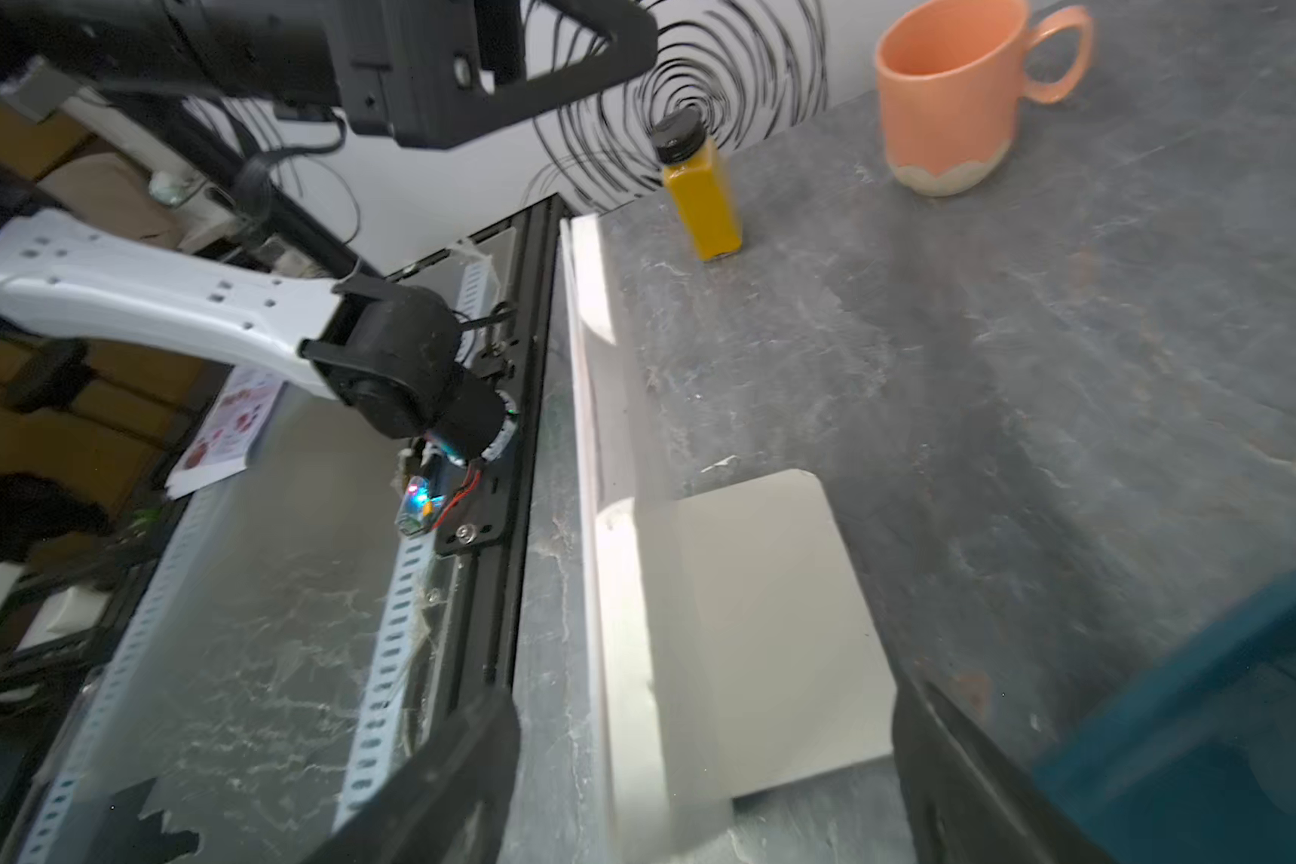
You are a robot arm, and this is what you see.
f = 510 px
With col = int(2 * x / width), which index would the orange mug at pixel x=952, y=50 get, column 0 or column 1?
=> Column 1
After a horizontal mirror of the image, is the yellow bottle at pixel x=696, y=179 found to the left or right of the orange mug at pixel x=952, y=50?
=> Right
